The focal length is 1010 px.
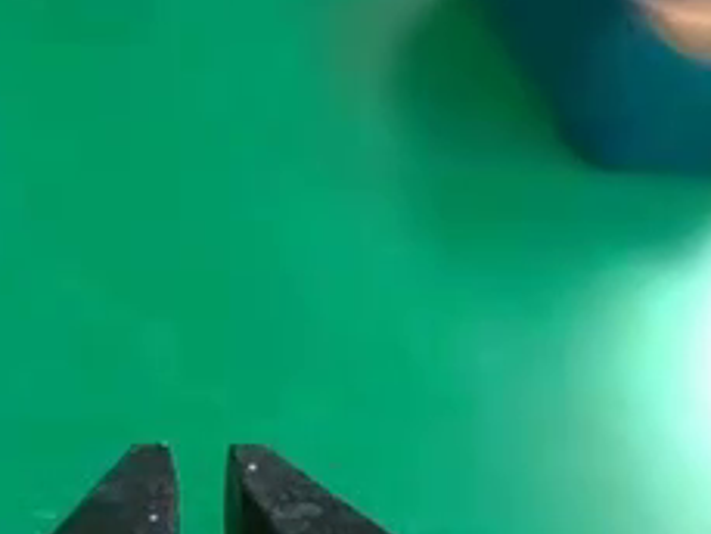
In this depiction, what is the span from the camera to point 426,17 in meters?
0.534

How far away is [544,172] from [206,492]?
9.51 inches

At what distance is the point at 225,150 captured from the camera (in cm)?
40.4

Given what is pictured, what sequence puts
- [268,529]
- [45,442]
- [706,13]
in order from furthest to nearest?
[706,13] → [45,442] → [268,529]

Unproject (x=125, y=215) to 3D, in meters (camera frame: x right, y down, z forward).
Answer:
(-0.083, -0.019, 0.359)

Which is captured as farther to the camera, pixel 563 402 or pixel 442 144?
pixel 442 144

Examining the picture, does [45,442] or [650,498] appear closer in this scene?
[45,442]

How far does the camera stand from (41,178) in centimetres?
35.8

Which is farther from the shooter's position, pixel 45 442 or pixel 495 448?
pixel 495 448

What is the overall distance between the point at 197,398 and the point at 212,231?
7.8cm

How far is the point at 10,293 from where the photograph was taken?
31.6cm

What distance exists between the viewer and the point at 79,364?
12.07 inches

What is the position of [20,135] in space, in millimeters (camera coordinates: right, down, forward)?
(-126, -50, 369)

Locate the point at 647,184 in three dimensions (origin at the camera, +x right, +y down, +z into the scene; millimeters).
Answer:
(125, -35, 492)

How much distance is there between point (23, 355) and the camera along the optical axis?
301mm

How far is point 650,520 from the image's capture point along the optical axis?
0.354m

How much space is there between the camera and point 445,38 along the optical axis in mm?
525

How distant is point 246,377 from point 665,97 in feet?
0.760

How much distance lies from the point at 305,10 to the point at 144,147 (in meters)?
0.145

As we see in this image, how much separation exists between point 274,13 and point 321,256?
0.517 ft

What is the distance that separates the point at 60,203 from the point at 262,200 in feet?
0.260

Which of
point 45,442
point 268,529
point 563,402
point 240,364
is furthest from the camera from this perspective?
point 563,402

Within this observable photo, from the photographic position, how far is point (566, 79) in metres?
0.491
